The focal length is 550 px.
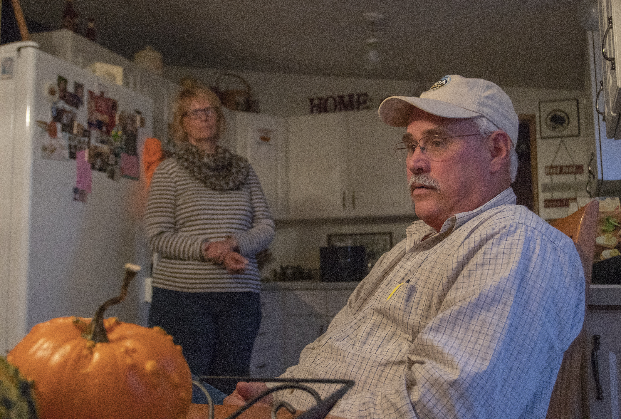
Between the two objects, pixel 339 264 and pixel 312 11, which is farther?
pixel 339 264

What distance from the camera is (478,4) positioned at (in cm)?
249

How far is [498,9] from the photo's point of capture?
98.9 inches

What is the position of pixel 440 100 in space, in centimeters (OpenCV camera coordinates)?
(26, -22, 108)

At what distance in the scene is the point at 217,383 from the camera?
6.10 ft

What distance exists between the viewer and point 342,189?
158 inches

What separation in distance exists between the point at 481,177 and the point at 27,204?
1.56 m

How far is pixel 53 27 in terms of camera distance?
3482mm

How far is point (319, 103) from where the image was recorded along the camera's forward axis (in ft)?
14.1

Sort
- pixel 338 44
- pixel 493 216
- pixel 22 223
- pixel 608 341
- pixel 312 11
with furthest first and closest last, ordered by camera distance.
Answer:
pixel 338 44
pixel 312 11
pixel 22 223
pixel 608 341
pixel 493 216

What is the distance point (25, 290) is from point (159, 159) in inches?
35.5

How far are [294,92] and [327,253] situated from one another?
1.50 metres

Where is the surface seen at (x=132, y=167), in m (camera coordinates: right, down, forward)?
(-0.80, -0.19, 2.45)

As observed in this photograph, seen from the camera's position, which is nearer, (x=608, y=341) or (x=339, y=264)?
(x=608, y=341)

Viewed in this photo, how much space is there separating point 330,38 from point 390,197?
3.81 feet

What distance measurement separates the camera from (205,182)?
85.0 inches

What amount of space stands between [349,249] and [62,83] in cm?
208

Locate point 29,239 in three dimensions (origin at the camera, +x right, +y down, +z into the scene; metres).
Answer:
(-0.98, 0.11, 1.90)

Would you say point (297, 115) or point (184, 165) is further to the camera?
point (297, 115)

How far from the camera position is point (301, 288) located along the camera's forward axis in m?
3.62

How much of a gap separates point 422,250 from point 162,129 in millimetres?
2466

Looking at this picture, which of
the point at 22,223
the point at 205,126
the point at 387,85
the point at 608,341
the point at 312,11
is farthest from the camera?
the point at 387,85

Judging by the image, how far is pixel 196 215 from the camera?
213 centimetres
